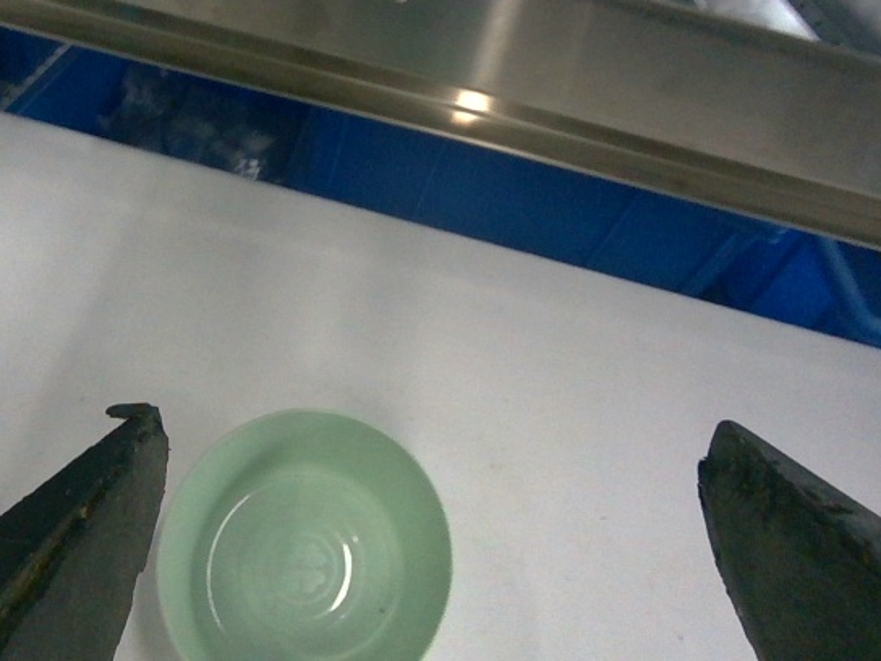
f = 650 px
fingertip line-up move for the bowl located at (303,558) = 4.6 cm to the left; 18.7 cm down
remaining stroke from the jaw tips to the bowl located at (303,558) = 11.7 cm
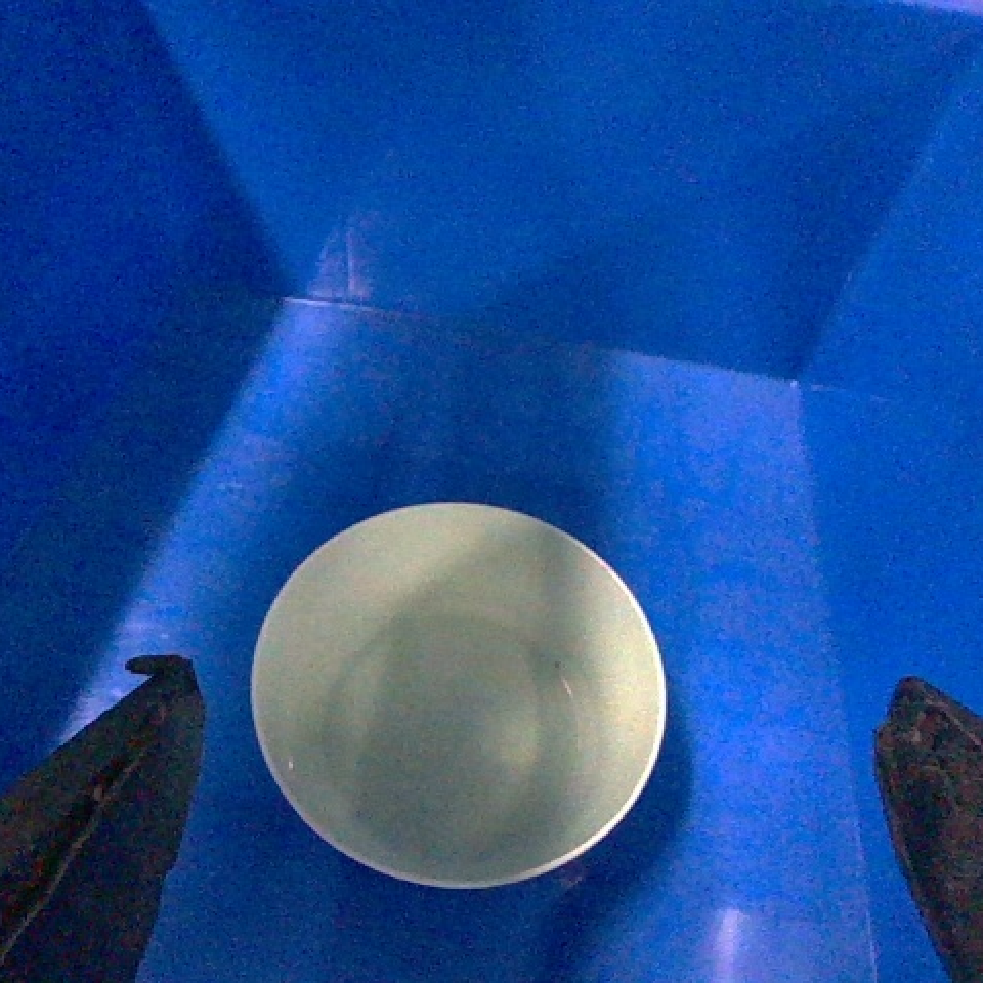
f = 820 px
fingertip line-up move for the plain pale mint-green bowl = 1.5 cm to the left; 12.4 cm down
remaining stroke from the jaw tips to the solid blue crate = 29.7 cm
